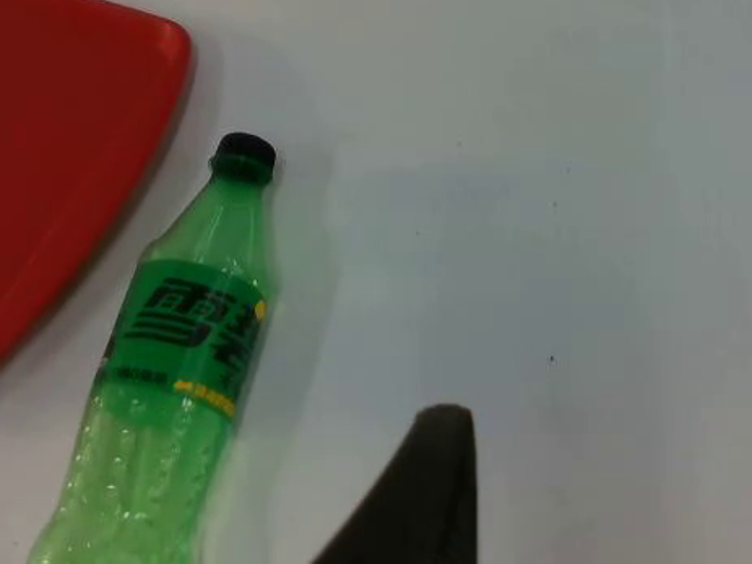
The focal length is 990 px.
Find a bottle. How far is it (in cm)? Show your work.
Pixel: (169, 353)
Opposite edges: (109, 337), (248, 388)
Span in pixels = sqrt((248 - 109)**2 + (388 - 337)**2) = 148 px
Real span ~ 6.4 cm
Distance from the camera = focal length * real span / span in pixels = 990 * 6.4 / 148 = 42.8 cm
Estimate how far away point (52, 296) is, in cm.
48.1
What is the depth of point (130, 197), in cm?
53.8
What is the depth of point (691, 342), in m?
0.489
